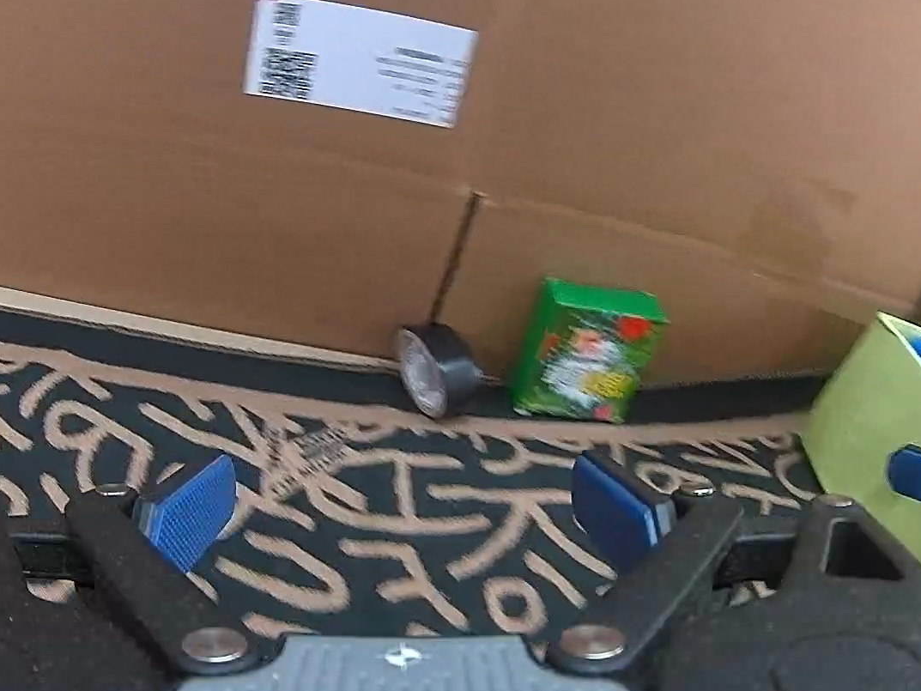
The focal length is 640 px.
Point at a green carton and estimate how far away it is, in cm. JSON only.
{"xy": [589, 339], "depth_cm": 29.0}
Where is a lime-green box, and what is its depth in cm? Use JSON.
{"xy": [884, 402], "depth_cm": 25.9}
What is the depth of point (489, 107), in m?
0.247
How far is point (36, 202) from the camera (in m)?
0.246
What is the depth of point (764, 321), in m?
0.334
